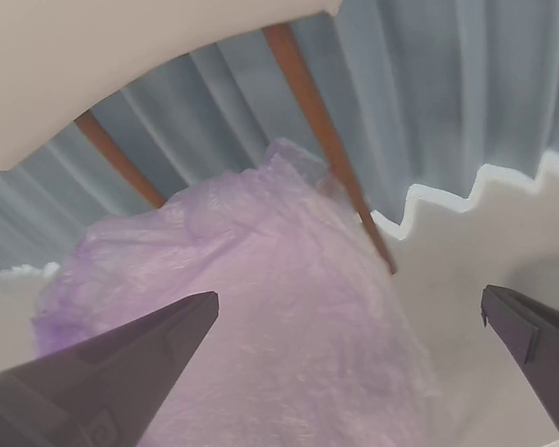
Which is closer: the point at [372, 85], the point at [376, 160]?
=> point at [372, 85]
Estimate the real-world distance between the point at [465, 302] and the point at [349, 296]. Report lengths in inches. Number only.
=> 18.6
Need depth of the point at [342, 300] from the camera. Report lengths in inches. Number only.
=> 9.1
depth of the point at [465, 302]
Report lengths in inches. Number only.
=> 21.2
